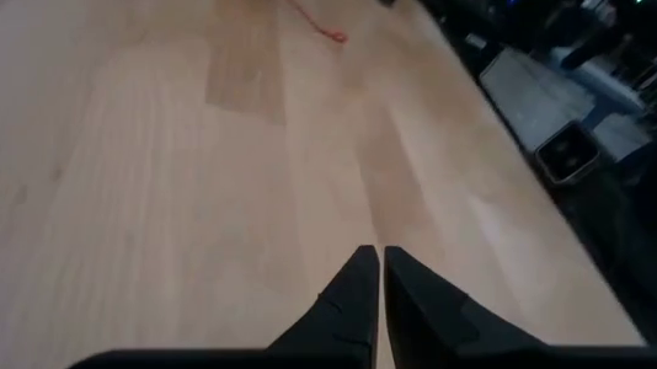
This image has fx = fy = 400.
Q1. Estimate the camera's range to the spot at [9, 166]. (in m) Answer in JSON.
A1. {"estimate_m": 0.134}

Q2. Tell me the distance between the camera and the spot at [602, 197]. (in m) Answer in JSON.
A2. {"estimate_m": 0.320}

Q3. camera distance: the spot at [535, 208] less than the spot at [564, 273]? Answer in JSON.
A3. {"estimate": false}

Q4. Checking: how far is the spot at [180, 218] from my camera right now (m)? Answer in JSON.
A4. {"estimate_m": 0.153}

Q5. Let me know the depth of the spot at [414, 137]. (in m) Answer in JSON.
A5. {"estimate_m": 0.291}

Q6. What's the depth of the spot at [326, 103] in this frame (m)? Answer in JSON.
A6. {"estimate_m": 0.262}

